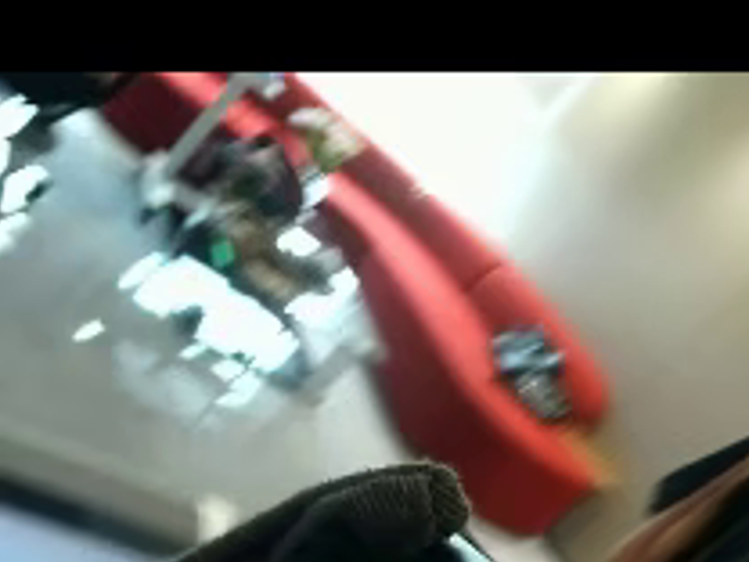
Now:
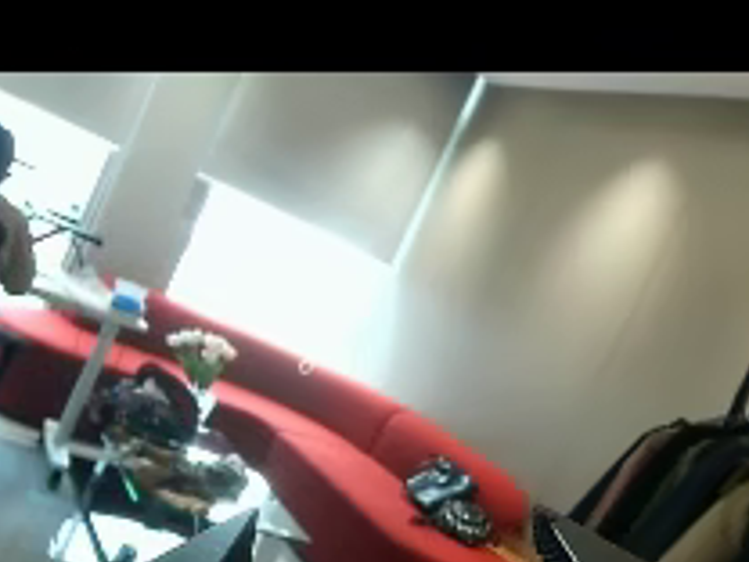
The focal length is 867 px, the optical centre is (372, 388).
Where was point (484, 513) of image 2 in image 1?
[564, 395]
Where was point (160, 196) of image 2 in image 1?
out of view
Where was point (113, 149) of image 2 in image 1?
out of view
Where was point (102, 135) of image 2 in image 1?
out of view
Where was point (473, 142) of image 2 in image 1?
out of view
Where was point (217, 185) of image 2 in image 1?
out of view
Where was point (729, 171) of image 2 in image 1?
out of view
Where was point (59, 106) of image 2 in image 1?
out of view
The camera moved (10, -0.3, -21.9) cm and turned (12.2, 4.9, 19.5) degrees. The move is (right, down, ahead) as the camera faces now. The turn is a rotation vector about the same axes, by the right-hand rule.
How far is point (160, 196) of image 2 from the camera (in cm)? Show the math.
In image 1: out of view, so can't triangulate
Estimated depth ≈ 415.3 cm
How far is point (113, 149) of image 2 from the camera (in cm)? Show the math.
In image 1: out of view, so can't triangulate
Estimated depth ≈ 399.4 cm
